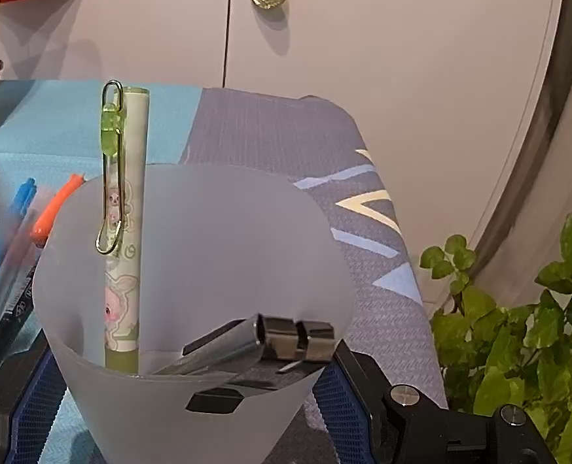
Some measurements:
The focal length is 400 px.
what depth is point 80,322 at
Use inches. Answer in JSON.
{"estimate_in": 4.1}
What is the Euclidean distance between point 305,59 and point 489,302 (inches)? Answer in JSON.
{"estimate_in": 16.8}
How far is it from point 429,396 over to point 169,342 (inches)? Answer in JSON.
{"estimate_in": 4.8}
